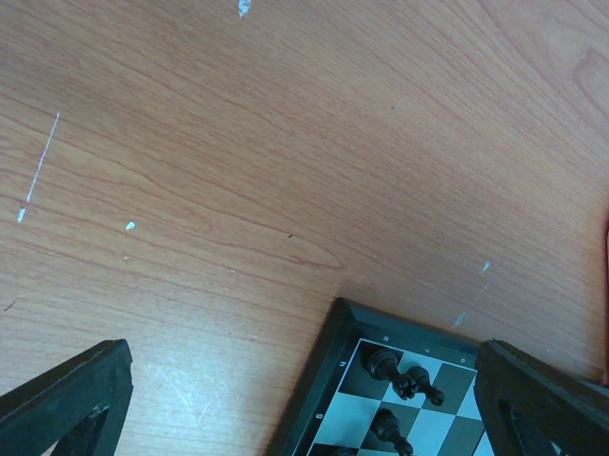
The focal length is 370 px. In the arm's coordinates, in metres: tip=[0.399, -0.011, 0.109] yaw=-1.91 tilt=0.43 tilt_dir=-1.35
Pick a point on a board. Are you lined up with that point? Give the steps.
Board: at (337, 399)
Where the gripper would land: (232, 263)
Error right in the picture ≈ 0.050 m
Error up in the picture ≈ -0.079 m
Picture right, in the arm's axes = (cos(yaw), sin(yaw)) = (cos(-1.91), sin(-1.91)) = (-0.333, -0.943)
Picture up, in the arm's axes = (-sin(yaw), cos(yaw)) = (0.943, -0.333)
Move = error right × picture right + error up × picture up = 0.050 × (-0.333, -0.943) + (-0.079) × (0.943, -0.333) = (-0.091, -0.021) m
Goal = tip + move = (0.399, -0.011) + (-0.091, -0.021) = (0.308, -0.032) m
Distance to move = √((-0.091)² + (-0.021)²) = 0.093 m
Lined up (within 0.02 m)? 0.093 ≥ 0.02, so no
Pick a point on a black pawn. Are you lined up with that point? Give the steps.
Black pawn: at (385, 425)
Where the gripper would land: (232, 263)
Error right in the picture ≈ 0.080 m
Error up in the picture ≈ -0.101 m
Picture right, in the arm's axes = (cos(yaw), sin(yaw)) = (cos(-1.91), sin(-1.91)) = (-0.333, -0.943)
Picture up, in the arm's axes = (-sin(yaw), cos(yaw)) = (0.943, -0.333)
Move = error right × picture right + error up × picture up = 0.080 × (-0.333, -0.943) + (-0.101) × (0.943, -0.333) = (-0.122, -0.042) m
Goal = tip + move = (0.399, -0.011) + (-0.122, -0.042) = (0.277, -0.053) m
Distance to move = √((-0.122)² + (-0.042)²) = 0.129 m
Lined up (within 0.02 m)? 0.129 ≥ 0.02, so no
